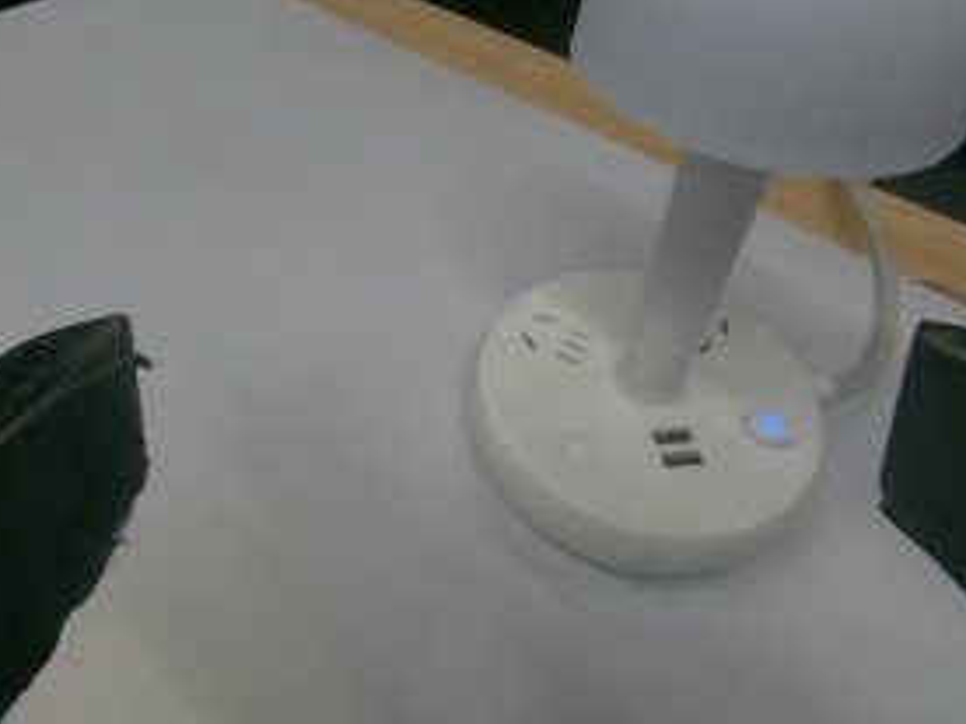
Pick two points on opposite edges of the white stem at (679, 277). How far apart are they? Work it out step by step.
Physical size ≈ 2.1 cm
Edges: (651, 266), (719, 293)
Size in pixels = √((719 − 651)² + (293 − 266)²) = 73 px
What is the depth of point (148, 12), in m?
0.507
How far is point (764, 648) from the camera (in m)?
0.223
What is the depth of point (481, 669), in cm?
21.5
